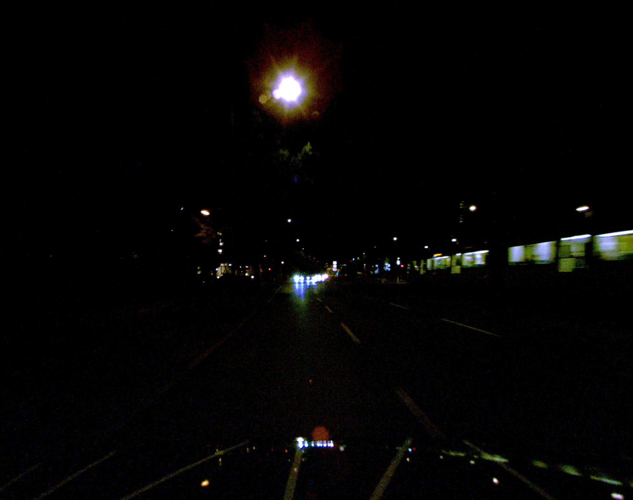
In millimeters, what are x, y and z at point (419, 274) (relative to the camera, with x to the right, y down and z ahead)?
(11039, 2750, 34078)

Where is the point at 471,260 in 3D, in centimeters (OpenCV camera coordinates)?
(1162, 94, 2414)

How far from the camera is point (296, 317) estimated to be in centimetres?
1281

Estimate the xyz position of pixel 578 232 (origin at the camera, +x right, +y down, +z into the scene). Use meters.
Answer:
(11.45, -0.68, 14.41)

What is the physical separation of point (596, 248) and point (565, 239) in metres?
1.70

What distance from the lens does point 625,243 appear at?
48.7 ft

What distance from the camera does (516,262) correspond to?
1860cm

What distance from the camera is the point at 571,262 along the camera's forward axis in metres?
14.8

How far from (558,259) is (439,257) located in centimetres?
1089

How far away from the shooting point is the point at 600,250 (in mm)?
13257

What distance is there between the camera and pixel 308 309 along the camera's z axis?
1574 centimetres

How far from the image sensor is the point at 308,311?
14851mm

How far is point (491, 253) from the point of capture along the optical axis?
20794mm

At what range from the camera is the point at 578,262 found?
1412 cm
